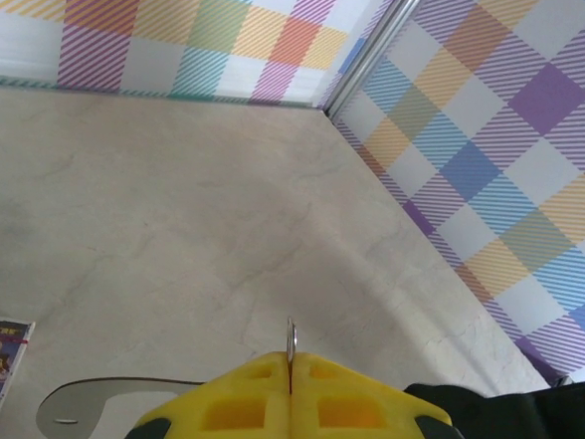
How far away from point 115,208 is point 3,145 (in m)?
0.14

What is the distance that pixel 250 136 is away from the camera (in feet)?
2.26

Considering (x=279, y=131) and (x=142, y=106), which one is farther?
(x=279, y=131)

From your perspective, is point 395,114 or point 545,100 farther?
point 395,114

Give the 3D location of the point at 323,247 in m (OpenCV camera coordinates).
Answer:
(0.047, 0.042, 0.591)

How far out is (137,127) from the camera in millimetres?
554

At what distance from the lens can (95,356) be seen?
0.33m

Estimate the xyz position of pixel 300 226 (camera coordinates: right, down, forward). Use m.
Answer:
(0.013, 0.011, 0.596)

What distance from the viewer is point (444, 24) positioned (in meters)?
0.78

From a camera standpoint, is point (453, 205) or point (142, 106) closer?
point (142, 106)

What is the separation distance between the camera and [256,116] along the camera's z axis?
74.3cm

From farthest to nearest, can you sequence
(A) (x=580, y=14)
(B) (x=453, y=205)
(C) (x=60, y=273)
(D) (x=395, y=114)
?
(D) (x=395, y=114)
(B) (x=453, y=205)
(A) (x=580, y=14)
(C) (x=60, y=273)

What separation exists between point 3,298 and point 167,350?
147 mm

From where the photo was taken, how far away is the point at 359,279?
585mm

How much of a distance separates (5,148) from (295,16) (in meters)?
0.51

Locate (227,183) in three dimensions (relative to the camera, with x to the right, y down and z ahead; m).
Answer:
(-0.096, -0.052, 0.575)

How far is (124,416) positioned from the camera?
316 mm

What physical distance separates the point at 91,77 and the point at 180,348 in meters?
0.42

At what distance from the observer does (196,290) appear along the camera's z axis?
430 mm

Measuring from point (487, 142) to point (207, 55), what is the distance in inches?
21.29

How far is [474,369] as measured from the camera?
0.58 metres

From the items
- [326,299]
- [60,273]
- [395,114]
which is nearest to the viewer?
[60,273]

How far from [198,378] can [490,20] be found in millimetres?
771
